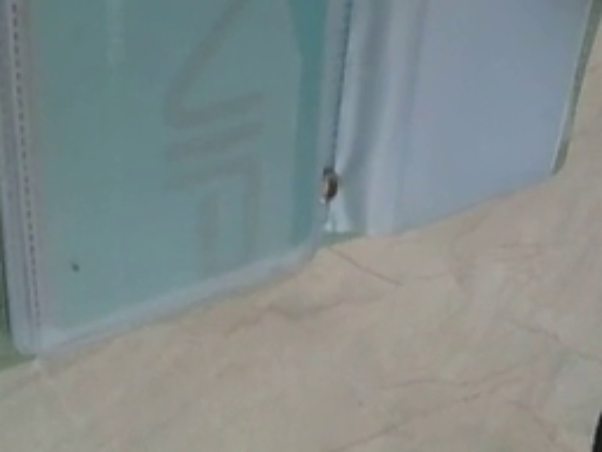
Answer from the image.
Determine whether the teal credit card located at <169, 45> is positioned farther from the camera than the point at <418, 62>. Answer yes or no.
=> No
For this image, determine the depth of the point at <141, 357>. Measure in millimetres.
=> 185 mm
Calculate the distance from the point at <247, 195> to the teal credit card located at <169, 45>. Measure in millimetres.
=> 36 mm
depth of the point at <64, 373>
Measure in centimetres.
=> 17.4 cm
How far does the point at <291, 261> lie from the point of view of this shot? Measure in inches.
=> 7.2 in
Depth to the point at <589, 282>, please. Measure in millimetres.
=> 288 mm
